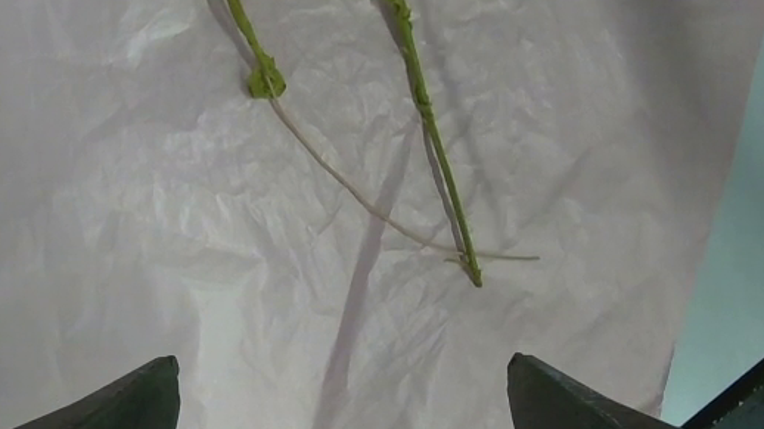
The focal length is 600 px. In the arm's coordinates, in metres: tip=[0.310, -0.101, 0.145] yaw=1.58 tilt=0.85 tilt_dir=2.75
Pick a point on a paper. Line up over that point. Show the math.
Paper: at (93, 211)
Spot straight below the gripper: (197, 298)
Gap right in the image ~ -0.041 m
Gap up in the image ~ 0.037 m
Image right, in the arm's axes = (cos(yaw), sin(yaw)) = (cos(1.58), sin(1.58)) = (-0.009, 1.000)
Image up, in the arm's axes = (-sin(yaw), cos(yaw)) = (-1.000, -0.009)
Move = gap right * image right + gap up * image up = -0.041 * (-0.009, 1.000) + 0.037 * (-1.000, -0.009) = (-0.037, -0.041) m
Goal = tip + move = (0.310, -0.101) + (-0.037, -0.041) = (0.273, -0.142) m
Distance to move = sqrt((-0.037)**2 + (-0.041)**2) = 0.055 m
Already lined up (within 0.02 m)? 0.055 >= 0.02, so no
